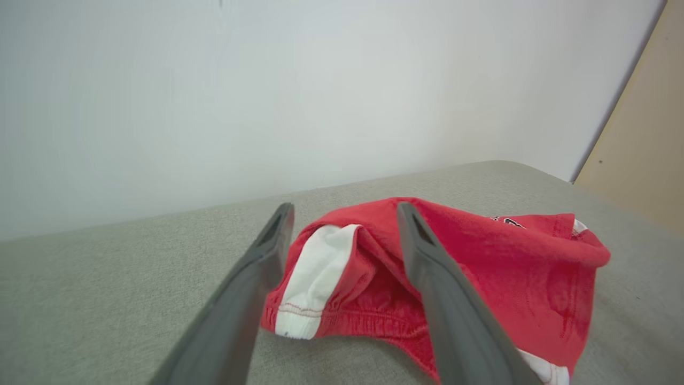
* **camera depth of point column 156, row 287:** 7.8 in
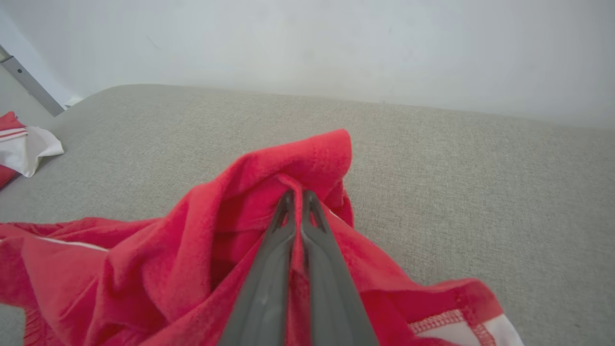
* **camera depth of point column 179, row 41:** 19.5 in
